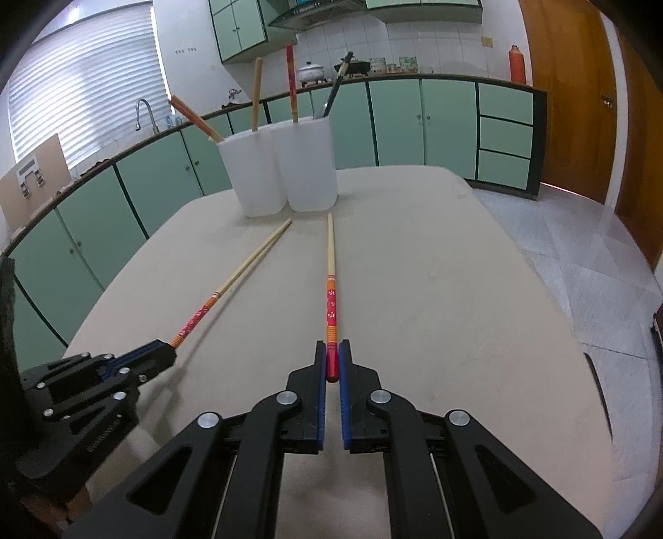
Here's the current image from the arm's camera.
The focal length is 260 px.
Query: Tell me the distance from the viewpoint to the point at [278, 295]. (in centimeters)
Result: Its depth is about 21.6 centimeters.
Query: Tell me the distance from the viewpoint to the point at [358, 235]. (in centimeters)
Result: Its depth is about 26.6 centimeters.
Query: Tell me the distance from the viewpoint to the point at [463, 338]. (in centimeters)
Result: Its depth is about 15.1 centimeters.
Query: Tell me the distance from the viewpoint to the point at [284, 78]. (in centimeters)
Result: Its depth is about 200.4 centimeters.
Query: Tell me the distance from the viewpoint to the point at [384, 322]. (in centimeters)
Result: Its depth is about 17.6 centimeters.
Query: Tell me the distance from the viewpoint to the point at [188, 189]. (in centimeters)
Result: Its depth is about 142.0 centimeters.
